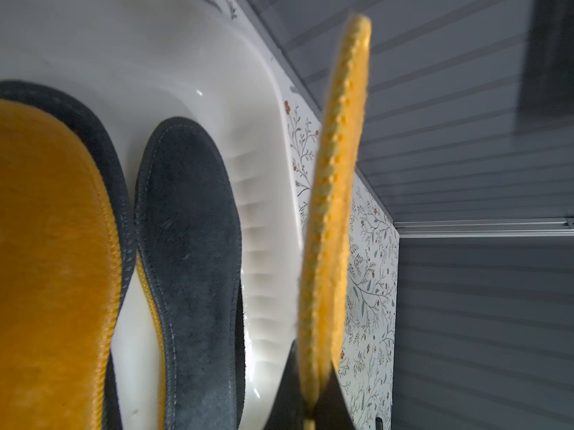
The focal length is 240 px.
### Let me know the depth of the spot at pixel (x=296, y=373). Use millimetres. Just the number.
74

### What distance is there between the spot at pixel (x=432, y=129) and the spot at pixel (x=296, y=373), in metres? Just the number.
0.462

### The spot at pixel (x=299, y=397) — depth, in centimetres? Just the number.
6.6

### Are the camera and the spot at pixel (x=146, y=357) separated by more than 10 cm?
Yes.

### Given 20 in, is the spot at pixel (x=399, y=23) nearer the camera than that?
Yes.

